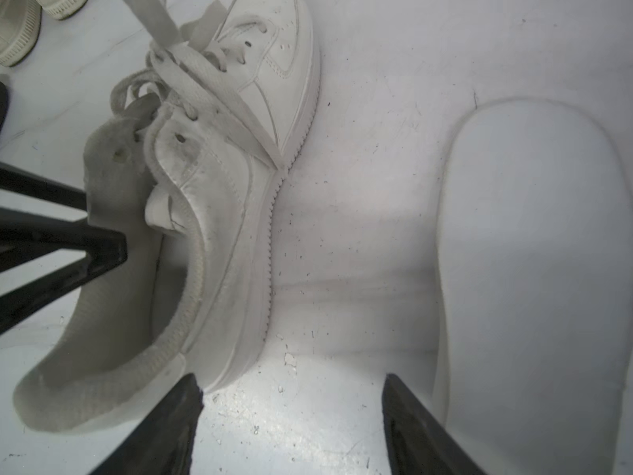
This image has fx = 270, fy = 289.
What advance is still needed to bring the fingertips level with the white laced shoe at (225, 197), in mm? Answer in a sentence. Moving straight along its axis, the tool tip reaches the level of the white laced shoe at (225, 197) after 60 millimeters.
Does the white laced shoe at (225, 197) appear on the left or right relative to the tool tip? Answer in a sentence. Horizontally, the white laced shoe at (225, 197) is offset from the gripper to the left.
Identify whether the white insole at (537, 266) is left or right of the gripper in the image. Answer in a sentence. Relative to the gripper, the white insole at (537, 266) is on the right.
Give the vertical distance between the gripper's pointing direction and the white laced shoe at (225, 197) in the hand-mounted camera view. [mm] Answer in a sentence. The TCP, moving up or down in the tool frame to center on the white laced shoe at (225, 197), needs to go 46 millimeters up.
Would the white insole at (537, 266) remain out ahead of the end effector after it moves 50 millimeters forward? yes
